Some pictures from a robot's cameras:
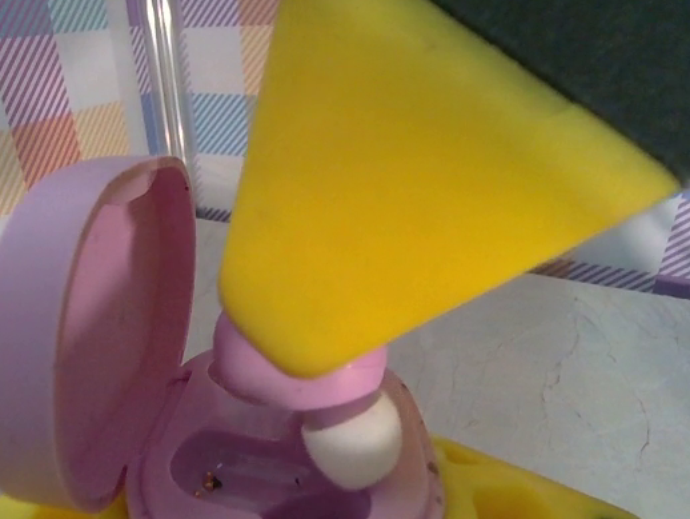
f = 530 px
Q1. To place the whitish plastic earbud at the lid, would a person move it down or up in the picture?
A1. up

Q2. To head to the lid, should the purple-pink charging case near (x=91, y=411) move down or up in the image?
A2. up

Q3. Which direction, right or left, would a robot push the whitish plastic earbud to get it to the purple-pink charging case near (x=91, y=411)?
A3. left

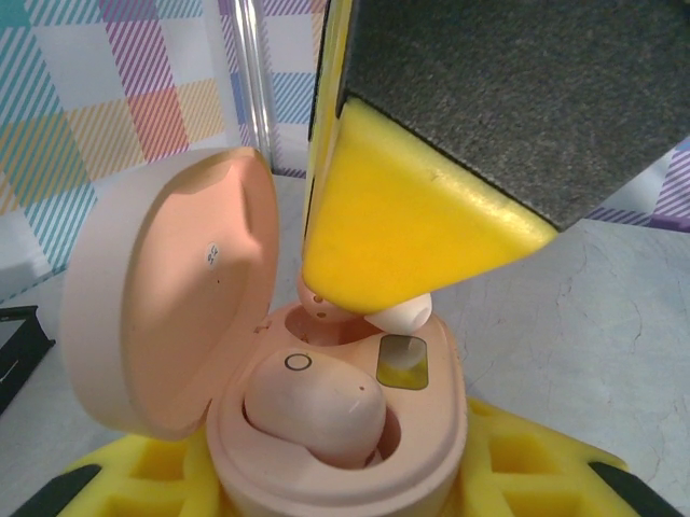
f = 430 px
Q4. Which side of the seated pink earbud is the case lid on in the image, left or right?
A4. left

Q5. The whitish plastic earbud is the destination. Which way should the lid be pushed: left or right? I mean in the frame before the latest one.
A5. right

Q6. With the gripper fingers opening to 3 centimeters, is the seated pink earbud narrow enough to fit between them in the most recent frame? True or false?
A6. true

